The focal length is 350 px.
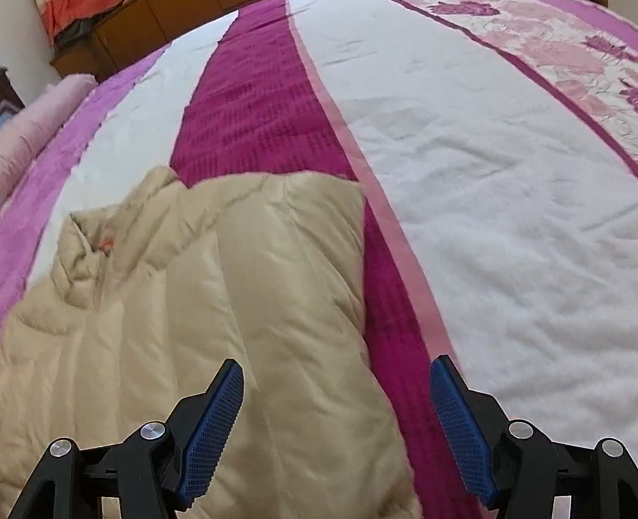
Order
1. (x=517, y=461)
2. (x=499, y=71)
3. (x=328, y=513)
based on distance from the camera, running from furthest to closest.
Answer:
(x=499, y=71) > (x=328, y=513) > (x=517, y=461)

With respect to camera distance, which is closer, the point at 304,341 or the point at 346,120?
the point at 304,341

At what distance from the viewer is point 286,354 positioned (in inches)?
4.99

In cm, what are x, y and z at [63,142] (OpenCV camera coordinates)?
(-75.1, -35.4, 75.0)

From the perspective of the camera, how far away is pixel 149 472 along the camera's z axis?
5.6cm

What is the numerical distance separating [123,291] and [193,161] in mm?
166

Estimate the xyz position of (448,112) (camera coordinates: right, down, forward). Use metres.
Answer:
(0.106, -0.125, 0.253)

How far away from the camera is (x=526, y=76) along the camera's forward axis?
0.26 m

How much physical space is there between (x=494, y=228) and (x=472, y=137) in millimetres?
88

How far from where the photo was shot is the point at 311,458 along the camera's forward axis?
0.361 ft

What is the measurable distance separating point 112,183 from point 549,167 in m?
0.48

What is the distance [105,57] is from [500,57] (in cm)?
222.7

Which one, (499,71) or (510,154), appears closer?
(510,154)

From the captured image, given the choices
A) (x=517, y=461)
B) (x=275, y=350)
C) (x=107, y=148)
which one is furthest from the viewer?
(x=107, y=148)

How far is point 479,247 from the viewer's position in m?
0.18

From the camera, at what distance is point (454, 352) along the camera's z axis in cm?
15.2

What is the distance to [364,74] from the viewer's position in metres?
0.33

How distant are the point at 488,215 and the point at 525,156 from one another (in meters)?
0.07

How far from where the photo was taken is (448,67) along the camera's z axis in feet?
0.98

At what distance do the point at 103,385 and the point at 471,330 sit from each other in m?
0.22

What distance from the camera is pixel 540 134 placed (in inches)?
8.31

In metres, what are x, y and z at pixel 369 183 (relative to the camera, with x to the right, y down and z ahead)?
(0.035, -0.054, 0.238)

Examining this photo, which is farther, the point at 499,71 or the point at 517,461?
the point at 499,71
